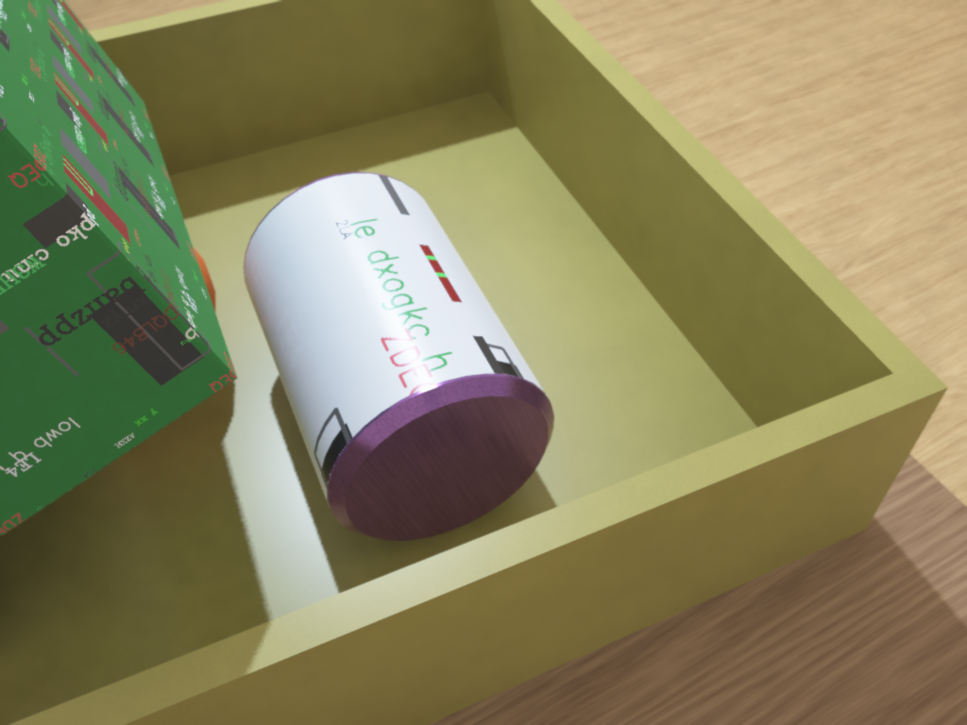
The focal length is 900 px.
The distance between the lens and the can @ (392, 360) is 0.255 m.
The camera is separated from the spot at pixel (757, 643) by 0.277 m.
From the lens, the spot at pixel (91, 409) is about 0.191 m away.
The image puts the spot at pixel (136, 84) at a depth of 0.395 m.
